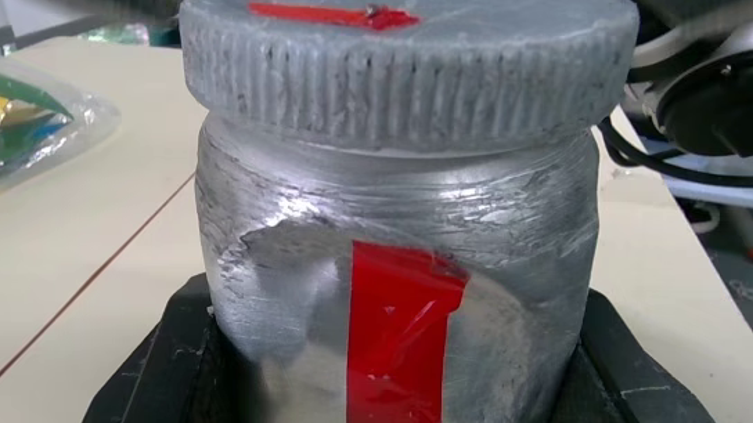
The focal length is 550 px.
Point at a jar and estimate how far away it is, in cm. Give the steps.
Location: (399, 360)
Endpoints: (206, 264), (590, 264)
Apparent size = 590 - 206 = 384 px
Real size: about 4.6 cm
Distance = focal length * real size / apparent size = 550 * 4.6 / 384 = 6.6 cm
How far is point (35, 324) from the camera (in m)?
0.294
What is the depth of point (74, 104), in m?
0.453
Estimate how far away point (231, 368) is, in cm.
7.4
